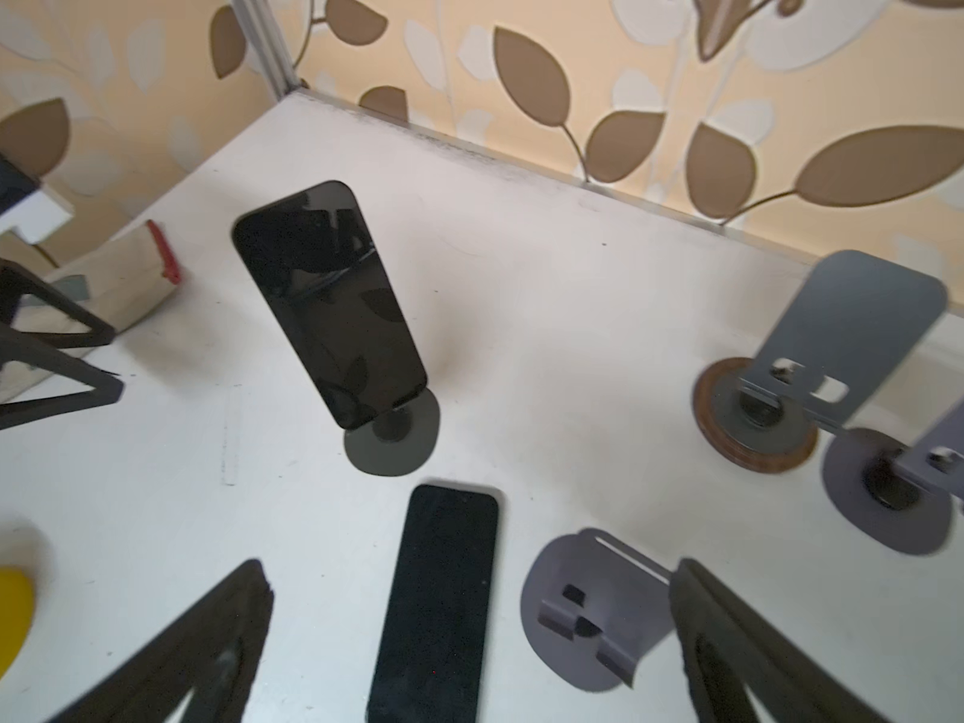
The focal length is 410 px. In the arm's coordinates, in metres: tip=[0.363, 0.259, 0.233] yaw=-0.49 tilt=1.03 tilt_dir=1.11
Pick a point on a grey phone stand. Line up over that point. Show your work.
Grey phone stand: at (863, 309)
Going straight down, the gripper lands at: (481, 619)
Error right in the image ≈ 0.235 m
Error up in the image ≈ 0.148 m
Image right, in the arm's axes = (cos(yaw), sin(yaw)) = (cos(-0.49), sin(-0.49)) = (0.882, -0.471)
Image up, in the arm's axes = (-sin(yaw), cos(yaw)) = (0.471, 0.882)
Move = error right × image right + error up × image up = 0.235 × (0.882, -0.471) + 0.148 × (0.471, 0.882) = (0.277, 0.020) m
New position = tip + move = (0.363, 0.259) + (0.277, 0.020) = (0.640, 0.279) m
Length of the move = √(0.277² + 0.020²) = 0.278 m
Lined up already (within 0.02 m)? 0.278 ≥ 0.02, so no
